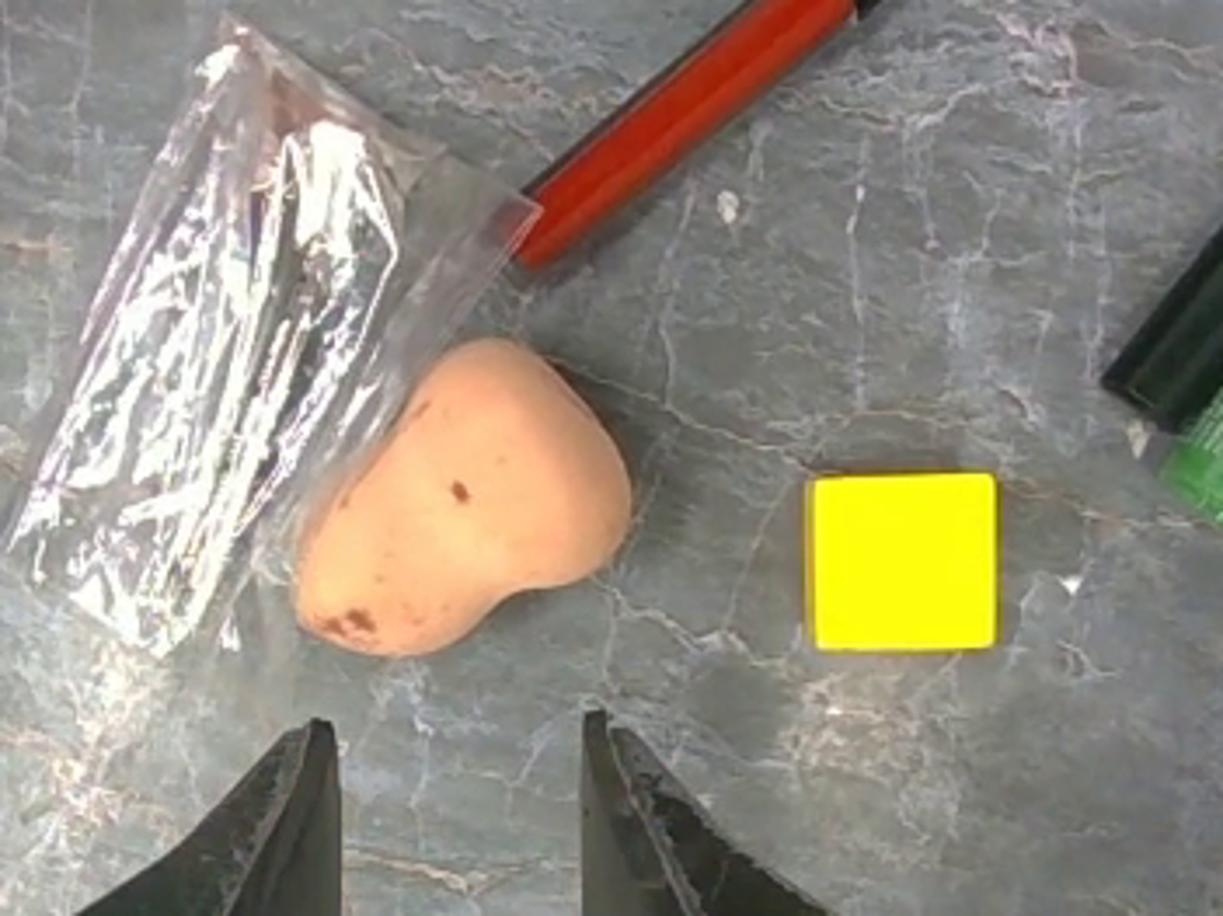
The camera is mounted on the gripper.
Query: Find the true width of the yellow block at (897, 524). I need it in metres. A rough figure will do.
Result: About 0.03 m
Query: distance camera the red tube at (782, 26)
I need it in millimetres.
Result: About 225 mm
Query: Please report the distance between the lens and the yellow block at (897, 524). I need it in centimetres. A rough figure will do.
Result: About 21 cm
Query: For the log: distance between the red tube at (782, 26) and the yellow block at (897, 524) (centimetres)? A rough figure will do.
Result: About 8 cm
